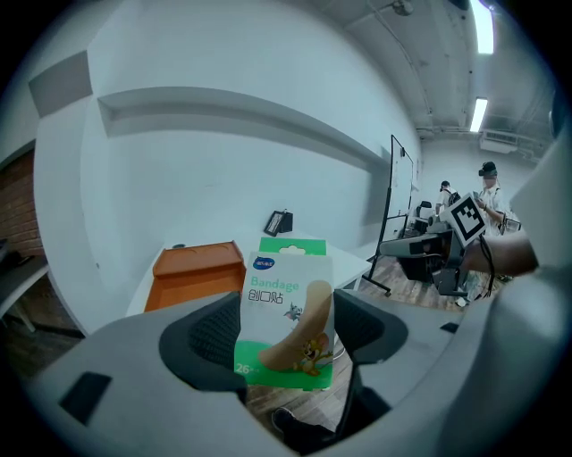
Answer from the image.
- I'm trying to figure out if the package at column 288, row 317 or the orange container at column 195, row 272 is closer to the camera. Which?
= package
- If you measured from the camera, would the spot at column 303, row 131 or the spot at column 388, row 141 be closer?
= spot at column 303, row 131
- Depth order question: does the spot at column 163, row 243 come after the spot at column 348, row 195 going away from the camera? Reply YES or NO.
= NO.
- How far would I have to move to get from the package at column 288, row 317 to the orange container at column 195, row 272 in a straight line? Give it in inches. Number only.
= 15.2
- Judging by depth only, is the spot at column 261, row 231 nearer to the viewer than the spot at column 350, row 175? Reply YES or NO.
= YES.
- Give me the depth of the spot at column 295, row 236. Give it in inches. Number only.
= 34.6
